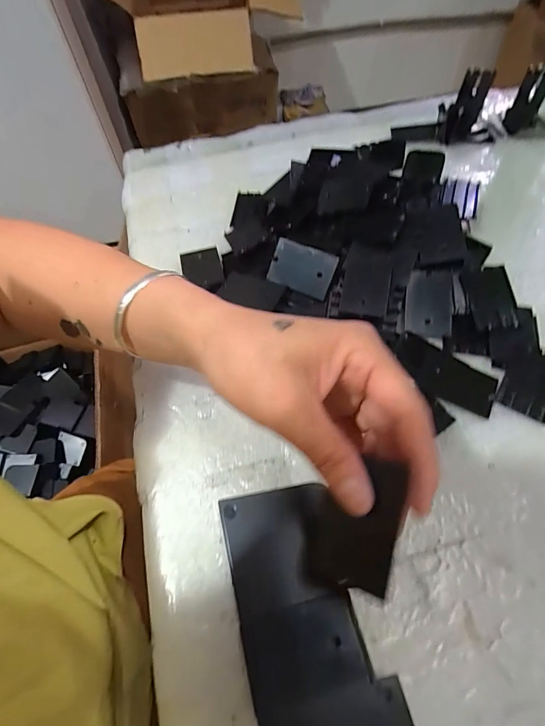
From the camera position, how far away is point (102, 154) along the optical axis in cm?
130.1

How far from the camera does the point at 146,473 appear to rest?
0.886 ft

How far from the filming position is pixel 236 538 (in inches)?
8.96

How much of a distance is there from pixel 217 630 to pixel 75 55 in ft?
4.55

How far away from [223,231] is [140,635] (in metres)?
0.37

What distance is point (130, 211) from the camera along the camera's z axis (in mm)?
427

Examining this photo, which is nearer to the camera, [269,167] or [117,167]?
[269,167]

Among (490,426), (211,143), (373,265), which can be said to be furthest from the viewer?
(211,143)

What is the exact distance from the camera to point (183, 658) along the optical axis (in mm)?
215

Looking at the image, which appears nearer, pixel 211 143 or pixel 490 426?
pixel 490 426

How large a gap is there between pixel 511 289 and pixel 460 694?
10.89 inches

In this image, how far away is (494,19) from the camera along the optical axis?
1.38 meters

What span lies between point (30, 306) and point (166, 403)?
0.363 ft

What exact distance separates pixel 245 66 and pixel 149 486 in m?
1.21

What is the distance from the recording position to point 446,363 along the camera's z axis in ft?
0.96

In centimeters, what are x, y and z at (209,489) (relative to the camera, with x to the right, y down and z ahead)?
(-4.3, 8.6, 26.3)

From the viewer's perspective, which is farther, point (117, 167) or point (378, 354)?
point (117, 167)

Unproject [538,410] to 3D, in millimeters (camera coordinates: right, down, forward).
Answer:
(189, 34, 275)

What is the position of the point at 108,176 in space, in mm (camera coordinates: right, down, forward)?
(-582, -661, 1376)

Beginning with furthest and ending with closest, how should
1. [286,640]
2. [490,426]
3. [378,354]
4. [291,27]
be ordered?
[291,27] > [490,426] > [286,640] > [378,354]

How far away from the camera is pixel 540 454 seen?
26.2 cm

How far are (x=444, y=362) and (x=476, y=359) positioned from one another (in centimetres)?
2.7

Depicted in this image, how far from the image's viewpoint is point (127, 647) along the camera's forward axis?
0.30 m
